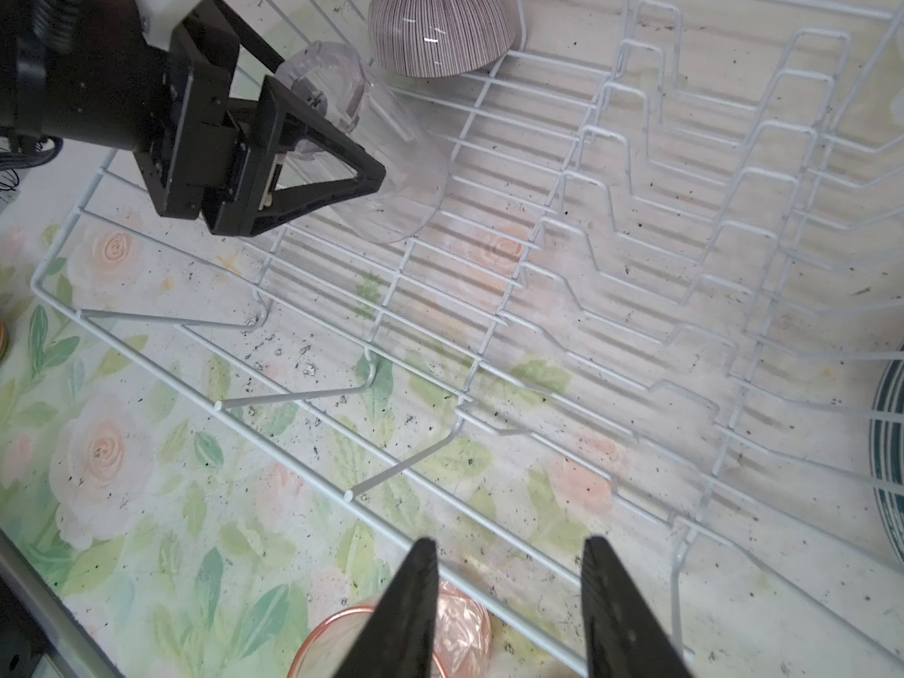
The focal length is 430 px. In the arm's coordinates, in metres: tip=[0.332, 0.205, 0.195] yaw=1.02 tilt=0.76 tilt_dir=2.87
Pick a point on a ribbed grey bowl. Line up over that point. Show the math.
Ribbed grey bowl: at (437, 35)
Where the gripper would land: (580, 479)
Error right in the picture ≈ -0.076 m
Error up in the picture ≈ 0.267 m
Picture right, in the arm's axes = (cos(yaw), sin(yaw)) = (cos(1.02), sin(1.02)) = (0.523, 0.852)
Picture up, in the arm's axes = (-sin(yaw), cos(yaw)) = (-0.852, 0.523)
Move = error right * picture right + error up * picture up = -0.076 * (0.523, 0.852) + 0.267 * (-0.852, 0.523) = (-0.267, 0.075) m
Target = tip + move = (0.332, 0.205) + (-0.267, 0.075) = (0.065, 0.280) m
Distance to move = sqrt((-0.267)^2 + 0.075^2) = 0.277 m
Lined up to begin with (within 0.02 m)? 0.277 >= 0.02, so no
